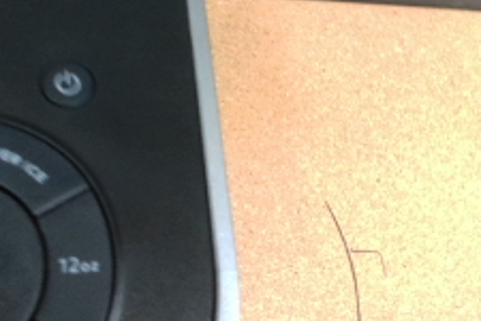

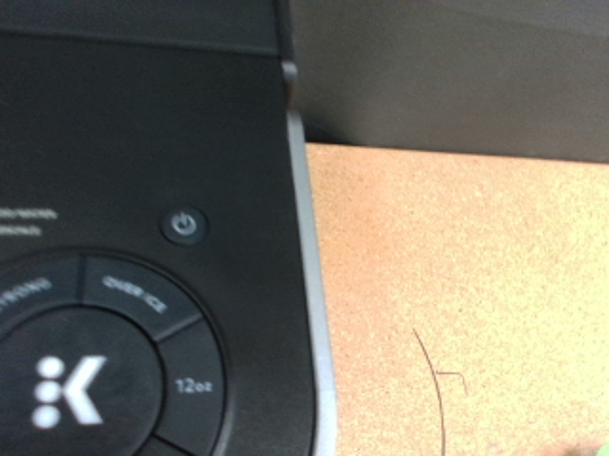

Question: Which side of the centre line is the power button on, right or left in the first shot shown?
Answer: left

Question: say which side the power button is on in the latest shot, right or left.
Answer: left

